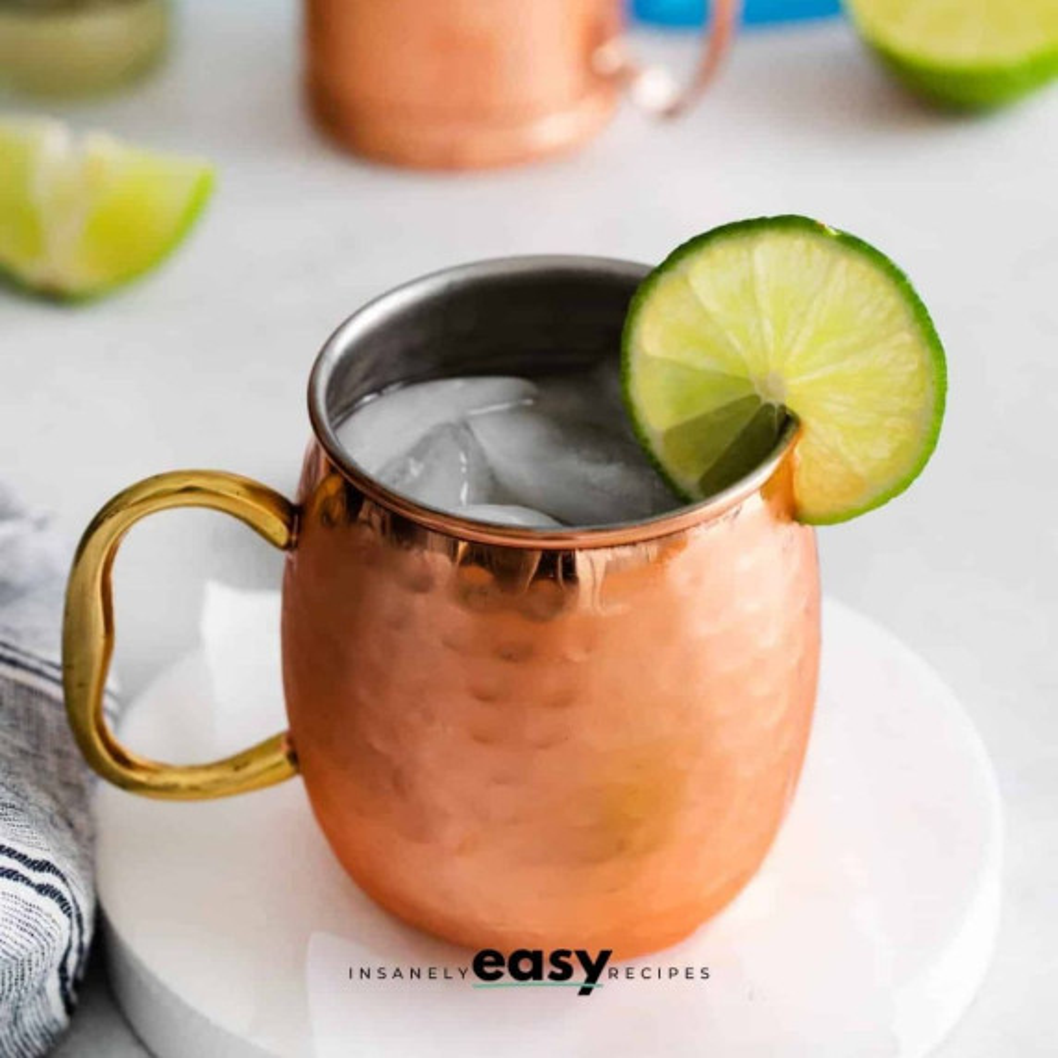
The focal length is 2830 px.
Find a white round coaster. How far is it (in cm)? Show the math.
Pixel: (770, 959)
Edge pixels: (104, 907), (999, 885)
Size in the image = sqrt((999 - 104)^2 + (907 - 885)^2) = 895 px
Actual size: about 15.8 cm
Distance from the camera = focal length * actual size / size in the image = 2830 * 15.8 / 895 = 50.0 cm
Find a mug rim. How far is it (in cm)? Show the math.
Pixel: (483, 528)
Edge pixels: (320, 350), (735, 505)
Size in the image = sqrt((735 - 320)^2 + (505 - 350)^2) = 443 px
Actual size: about 7.1 cm
Distance from the camera = focal length * actual size / size in the image = 2830 * 7.1 / 443 = 45.4 cm
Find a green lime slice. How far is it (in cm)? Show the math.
Pixel: (783, 365)
Edge pixels: (631, 313), (938, 417)
Size in the image = sqrt((938 - 631)^2 + (417 - 313)^2) = 324 px
Actual size: about 5.3 cm
Distance from the camera = focal length * actual size / size in the image = 2830 * 5.3 / 324 = 46.3 cm
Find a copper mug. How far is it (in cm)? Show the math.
Pixel: (507, 652)
Edge pixels: (163, 474), (768, 846)
Size in the image = sqrt((768 - 163)^2 + (846 - 474)^2) = 710 px
Actual size: about 11.7 cm
Distance from the camera = focal length * actual size / size in the image = 2830 * 11.7 / 710 = 46.6 cm
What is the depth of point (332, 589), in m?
0.47
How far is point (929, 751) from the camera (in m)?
0.53
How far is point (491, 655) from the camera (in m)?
0.45
